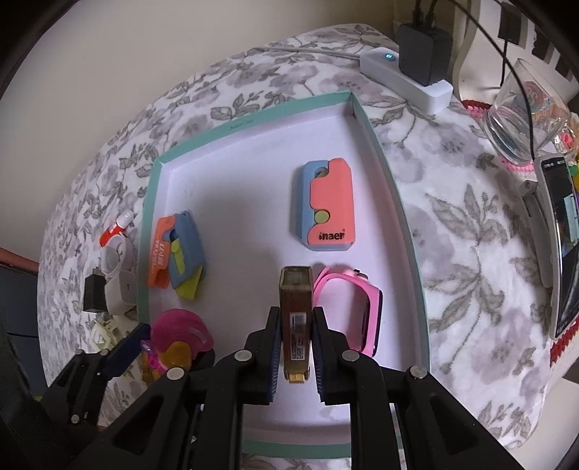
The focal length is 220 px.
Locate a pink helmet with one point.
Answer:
(175, 326)

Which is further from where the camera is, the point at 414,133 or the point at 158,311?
the point at 158,311

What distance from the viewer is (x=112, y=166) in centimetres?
30.4

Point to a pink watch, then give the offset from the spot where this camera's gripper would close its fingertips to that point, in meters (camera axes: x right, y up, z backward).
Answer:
(358, 310), offset (0.044, -0.003, -0.019)

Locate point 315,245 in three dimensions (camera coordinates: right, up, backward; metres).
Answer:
(0.015, 0.006, -0.148)

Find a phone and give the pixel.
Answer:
(560, 246)

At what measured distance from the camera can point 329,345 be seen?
8.7 centimetres

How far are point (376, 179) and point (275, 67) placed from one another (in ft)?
0.811

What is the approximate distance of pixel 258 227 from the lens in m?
0.182

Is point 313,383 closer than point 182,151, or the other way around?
point 313,383

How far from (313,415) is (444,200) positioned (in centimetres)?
20.0

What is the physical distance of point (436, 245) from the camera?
0.474ft

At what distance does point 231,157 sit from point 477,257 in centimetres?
24.6

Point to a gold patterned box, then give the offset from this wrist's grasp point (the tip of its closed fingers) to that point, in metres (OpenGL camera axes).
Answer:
[297,325], offset (0.001, 0.001, 0.021)

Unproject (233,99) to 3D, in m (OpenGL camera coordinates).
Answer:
(-0.082, 0.213, -0.243)

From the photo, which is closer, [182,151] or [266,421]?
[266,421]

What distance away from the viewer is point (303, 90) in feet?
0.707

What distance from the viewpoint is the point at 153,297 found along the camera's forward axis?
18.8 cm

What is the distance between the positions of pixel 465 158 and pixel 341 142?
124 mm

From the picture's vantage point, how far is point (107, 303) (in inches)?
7.52

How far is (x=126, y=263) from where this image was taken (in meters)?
0.215
